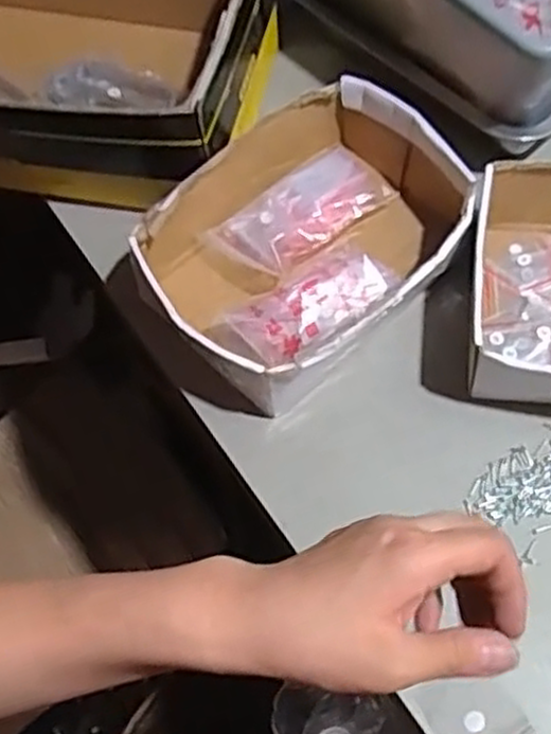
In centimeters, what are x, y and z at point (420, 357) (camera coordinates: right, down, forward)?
(10.8, -0.5, 59.0)

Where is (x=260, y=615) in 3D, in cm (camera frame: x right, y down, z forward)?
(-0.7, 10.8, 33.6)

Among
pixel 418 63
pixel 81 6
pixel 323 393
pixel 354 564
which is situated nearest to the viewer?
pixel 354 564

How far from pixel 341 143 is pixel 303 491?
30.1 centimetres

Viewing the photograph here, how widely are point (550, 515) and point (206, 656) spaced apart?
28.6 centimetres

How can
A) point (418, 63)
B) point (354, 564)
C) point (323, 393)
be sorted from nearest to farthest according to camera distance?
point (354, 564)
point (323, 393)
point (418, 63)

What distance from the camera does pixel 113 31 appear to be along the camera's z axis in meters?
0.790

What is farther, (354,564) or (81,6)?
(81,6)

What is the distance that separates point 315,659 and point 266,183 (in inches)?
17.00

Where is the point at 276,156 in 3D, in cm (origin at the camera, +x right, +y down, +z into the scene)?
(0.4, -16.0, 65.6)

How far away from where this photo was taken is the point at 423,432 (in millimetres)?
559

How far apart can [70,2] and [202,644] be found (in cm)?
65.2

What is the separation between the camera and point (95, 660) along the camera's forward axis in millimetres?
360

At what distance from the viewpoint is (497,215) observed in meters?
0.624

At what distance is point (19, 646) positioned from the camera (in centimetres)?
36.5

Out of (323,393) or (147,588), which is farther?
(323,393)

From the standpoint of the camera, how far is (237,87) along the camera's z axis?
0.660 meters

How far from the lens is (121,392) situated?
1102 millimetres

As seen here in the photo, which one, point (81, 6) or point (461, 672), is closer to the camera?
point (461, 672)

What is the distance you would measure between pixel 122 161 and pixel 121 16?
0.734 ft

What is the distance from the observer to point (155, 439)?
3.592 feet

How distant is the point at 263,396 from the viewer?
546mm

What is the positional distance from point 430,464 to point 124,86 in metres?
0.423
